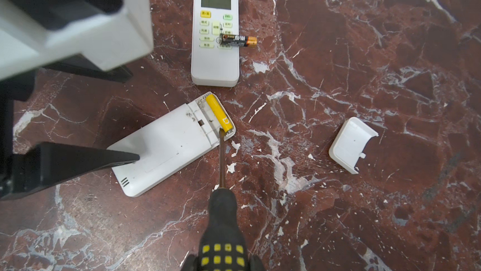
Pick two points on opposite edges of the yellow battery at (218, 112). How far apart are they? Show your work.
True size: about 4.2 cm
Edge pixels: (208, 95), (229, 129)
Apparent size = sqrt((229 - 208)^2 + (129 - 95)^2) = 40 px
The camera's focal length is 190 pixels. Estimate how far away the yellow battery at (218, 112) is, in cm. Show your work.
Distance = focal length * true size / apparent size = 190 * 4.2 / 40 = 19.9 cm
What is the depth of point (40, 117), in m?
0.20
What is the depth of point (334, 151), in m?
0.21
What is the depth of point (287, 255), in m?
0.20
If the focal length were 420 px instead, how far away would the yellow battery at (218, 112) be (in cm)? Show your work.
Distance = focal length * true size / apparent size = 420 * 4.2 / 40 = 44.1 cm
